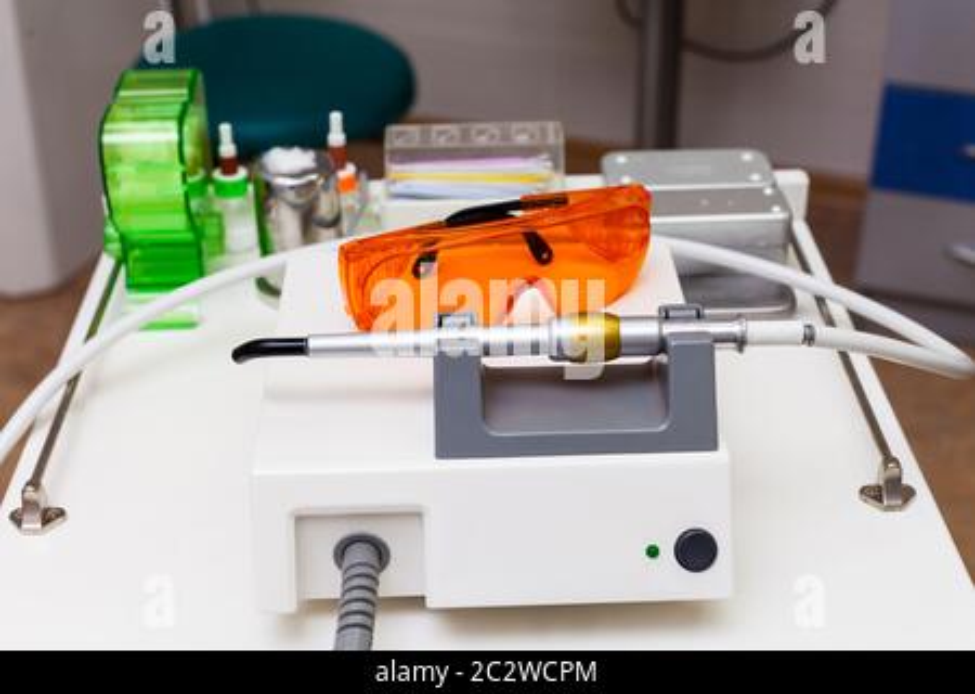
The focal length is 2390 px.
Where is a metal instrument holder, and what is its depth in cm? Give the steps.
Location: (577, 402)
Opposite edges: (436, 408), (713, 393)
Span in pixels = √((713 − 436)² + (408 − 393)²) = 277 px
Real span ≈ 12.1 cm
Distance from the camera = focal length × real span / span in pixels = 2390 × 12.1 / 277 = 104.4 cm
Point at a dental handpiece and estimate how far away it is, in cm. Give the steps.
Location: (510, 339)
Opposite edges: (237, 348), (744, 330)
Span in pixels = √((744 − 237)² + (348 − 330)²) = 507 px
Real span ≈ 22.4 cm
Distance from the camera = focal length × real span / span in pixels = 2390 × 22.4 / 507 = 105.6 cm
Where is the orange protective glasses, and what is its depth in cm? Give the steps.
Location: (501, 259)
Opposite edges: (343, 289), (648, 230)
Span in pixels = √((648 − 343)² + (289 − 230)²) = 311 px
Real span ≈ 15.1 cm
Distance from the camera = focal length × real span / span in pixels = 2390 × 15.1 / 311 = 116.0 cm
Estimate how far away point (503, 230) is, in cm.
116.4
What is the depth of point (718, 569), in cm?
105.7
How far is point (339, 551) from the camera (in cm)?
106.2
